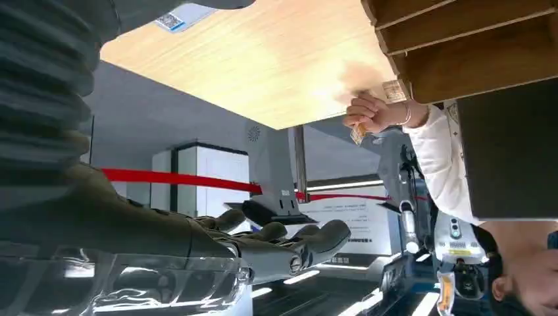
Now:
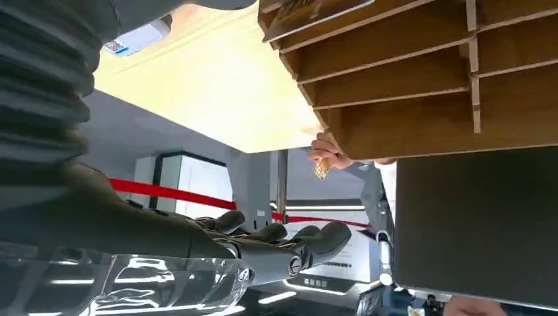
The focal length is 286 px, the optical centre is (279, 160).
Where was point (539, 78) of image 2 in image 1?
out of view
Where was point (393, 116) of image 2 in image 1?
[461, 56]
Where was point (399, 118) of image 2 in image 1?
[469, 57]
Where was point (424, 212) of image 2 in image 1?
[493, 150]
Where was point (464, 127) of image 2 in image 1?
[545, 55]
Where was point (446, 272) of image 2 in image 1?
[522, 204]
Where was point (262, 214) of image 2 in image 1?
[287, 194]
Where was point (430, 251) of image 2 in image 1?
[503, 185]
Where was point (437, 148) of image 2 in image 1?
[514, 79]
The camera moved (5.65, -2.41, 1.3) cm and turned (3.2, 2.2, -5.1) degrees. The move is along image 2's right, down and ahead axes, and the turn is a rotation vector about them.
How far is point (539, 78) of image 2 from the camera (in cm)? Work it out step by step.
Match in image 1: out of view, so can't triangulate
Estimated depth: about 19.0 cm
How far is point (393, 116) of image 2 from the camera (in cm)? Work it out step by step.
Match in image 1: (461, 56)
Lens distortion: small
Corrected for the turn = (461, 56) rotated by (-3.2, -2.2, 5.1) degrees = (451, 91)
Disparity in x = 451 - 393 = 58 px
Pixels from centre = 451 - 279 = 172 px
Depth = (focal length * move right - pixels from centre * move ahead) / disparity = (286 * 5.65 - 172 * 1.3) / 58 = (1615.9 - 223.6) / 58 = 1392.3 / 58 = 24.0 cm
